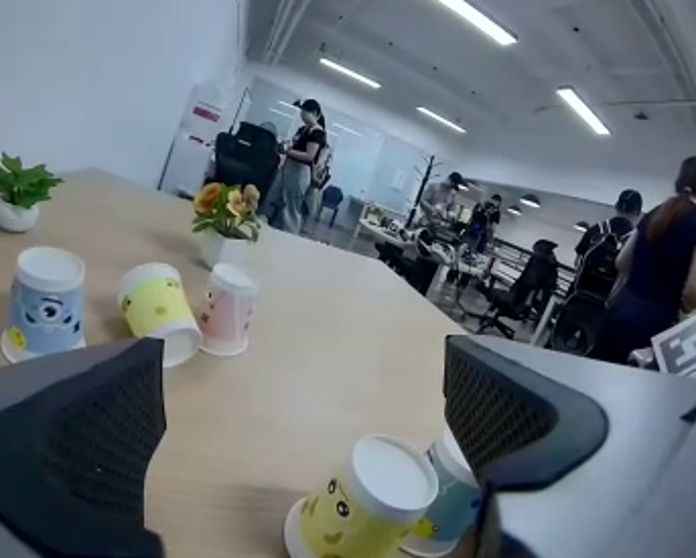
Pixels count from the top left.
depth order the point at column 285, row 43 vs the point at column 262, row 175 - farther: point at column 285, row 43
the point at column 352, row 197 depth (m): 5.34
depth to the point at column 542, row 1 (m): 2.26
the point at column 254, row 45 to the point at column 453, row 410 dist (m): 5.84
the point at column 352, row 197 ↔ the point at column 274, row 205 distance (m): 3.14
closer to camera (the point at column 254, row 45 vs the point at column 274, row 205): point at column 274, row 205
